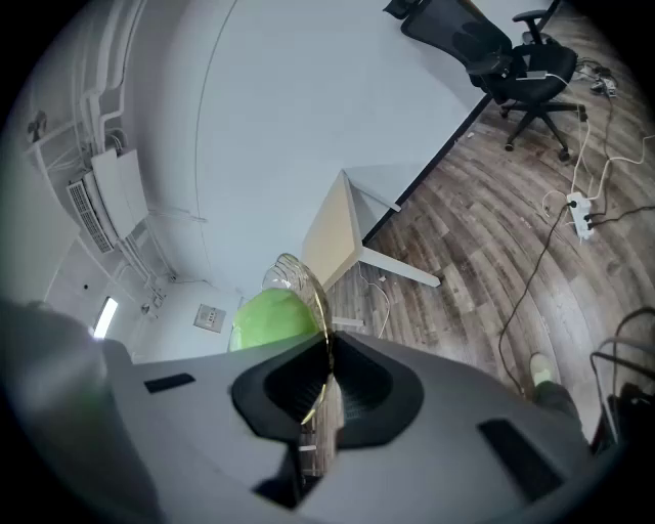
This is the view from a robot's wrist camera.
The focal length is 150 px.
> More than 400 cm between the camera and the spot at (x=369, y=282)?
No.
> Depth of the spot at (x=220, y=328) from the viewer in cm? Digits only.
248
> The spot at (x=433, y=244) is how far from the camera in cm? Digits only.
104
